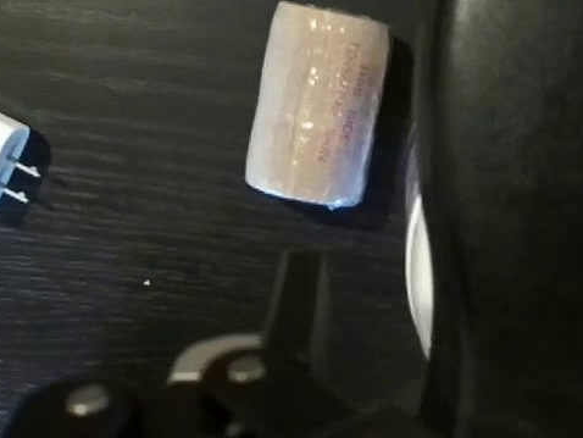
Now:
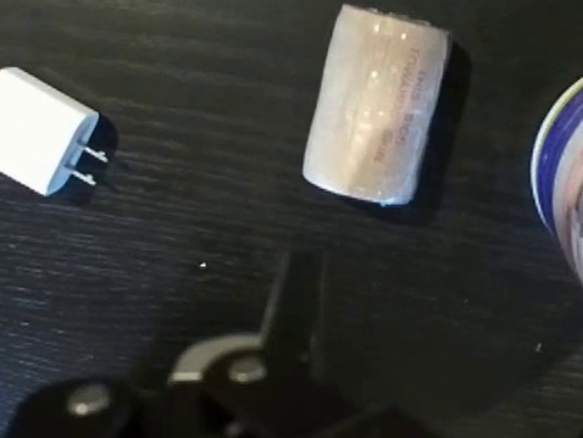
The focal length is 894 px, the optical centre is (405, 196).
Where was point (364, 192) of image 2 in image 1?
[309, 194]
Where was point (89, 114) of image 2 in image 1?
[19, 128]
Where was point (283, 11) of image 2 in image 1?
[219, 13]
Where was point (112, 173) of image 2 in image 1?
[46, 190]
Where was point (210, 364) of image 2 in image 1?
on the gripper
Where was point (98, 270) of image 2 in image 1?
[35, 293]
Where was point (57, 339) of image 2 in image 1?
out of view
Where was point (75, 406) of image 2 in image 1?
on the gripper
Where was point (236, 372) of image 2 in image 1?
on the gripper
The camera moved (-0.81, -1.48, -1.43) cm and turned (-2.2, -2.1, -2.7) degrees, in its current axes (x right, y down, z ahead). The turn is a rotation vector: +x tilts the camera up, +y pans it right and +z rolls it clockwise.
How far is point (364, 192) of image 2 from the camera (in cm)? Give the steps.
Match in image 1: (309, 194)
Lens distortion: small
With the camera's turn undone = (309, 194) rotated by (2.2, 2.1, 2.7) degrees = (343, 156)
Disparity in y = 156 − 192 = -36 px
Pixels from centre = 156 − 196 = -40 px
Depth = (focal length × move down − pixels from centre × move ahead) ÷ disparity = (894 × (-1.48) − (-40) × (-1.43)) ÷ (-36) = (-1323.12 − 57.2) ÷ (-36) = -1380.32 ÷ (-36) = 38.3 cm
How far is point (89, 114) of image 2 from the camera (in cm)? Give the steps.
Match in image 1: (19, 128)
Lens distortion: small
With the camera's turn undone = (19, 128) rotated by (2.2, 2.1, 2.7) degrees = (60, 77)
Disparity in y = 77 − 114 = -37 px
Pixels from centre = 77 − 196 = -119 px
Depth = (focal length × move down − pixels from centre × move ahead) ÷ disparity = (894 × (-1.48) − (-119) × (-1.43)) ÷ (-37) = (-1323.12 − 170.17) ÷ (-37) = -1493.29 ÷ (-37) = 40.4 cm
